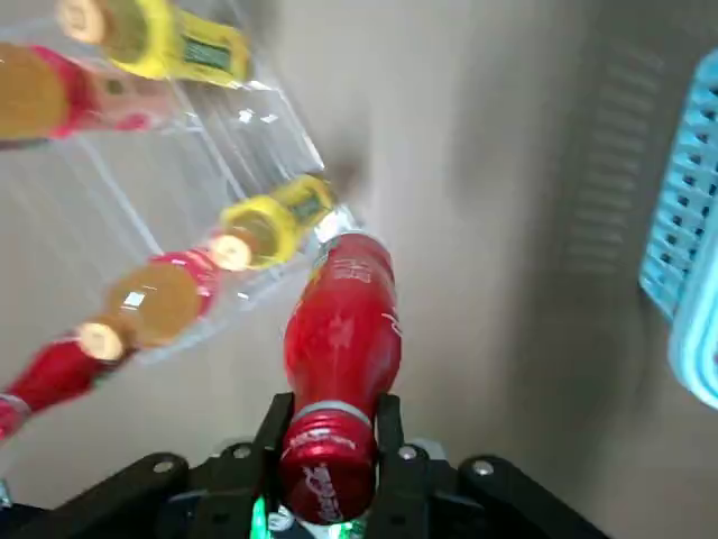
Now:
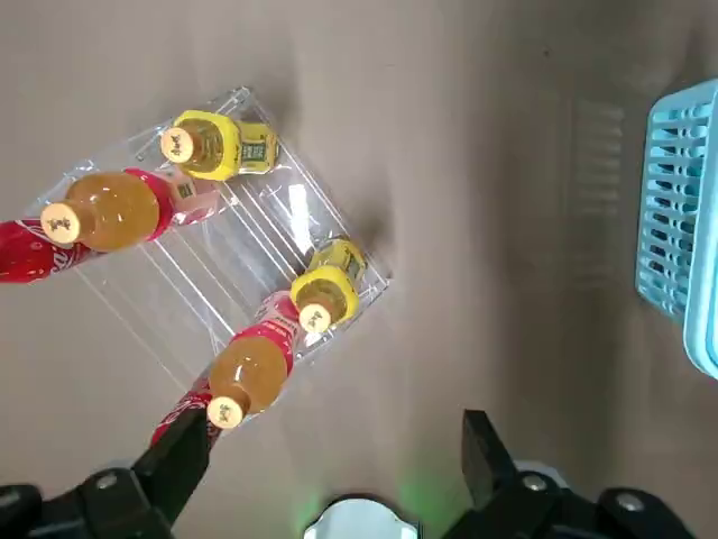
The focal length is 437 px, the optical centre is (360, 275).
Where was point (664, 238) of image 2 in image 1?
[681, 225]
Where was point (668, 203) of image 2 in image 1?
[693, 183]
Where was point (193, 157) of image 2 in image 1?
[107, 39]
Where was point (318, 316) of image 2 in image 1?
[231, 250]
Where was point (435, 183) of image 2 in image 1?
[424, 124]
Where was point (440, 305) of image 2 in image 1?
[412, 266]
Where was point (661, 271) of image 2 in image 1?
[670, 265]
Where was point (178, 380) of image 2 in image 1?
hidden
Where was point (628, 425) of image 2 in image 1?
[603, 429]
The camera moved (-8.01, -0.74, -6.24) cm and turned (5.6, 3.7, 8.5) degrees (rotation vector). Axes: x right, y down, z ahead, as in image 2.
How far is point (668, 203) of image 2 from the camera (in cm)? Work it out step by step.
In image 1: (693, 183)
Lens distortion: small
Corrected for the turn = (693, 183) rotated by (-5.6, -3.7, -8.5) degrees = (632, 187)
Shift in x = 632 − 668 = -36 px
Pixels from centre = 632 − 360 = 272 px
Depth = (focal length × move right − pixels from centre × move ahead) / shift = (437 × (-8.01) − 272 × (-6.24)) / (-36) = (-3500.37 − (-1697.28)) / (-36) = -1803.09 / (-36) = 50.1 cm
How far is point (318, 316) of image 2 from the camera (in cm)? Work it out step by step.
In image 1: (231, 250)
Lens distortion: small
Corrected for the turn = (231, 250) rotated by (-5.6, -3.7, -8.5) degrees = (200, 314)
Shift in x = 200 − 318 = -118 px
Pixels from centre = 200 − 360 = -160 px
Depth = (focal length × move right − pixels from centre × move ahead) / shift = (437 × (-8.01) − (-160) × (-6.24)) / (-118) = (-3500.37 − 998.4) / (-118) = -4498.77 / (-118) = 38.1 cm
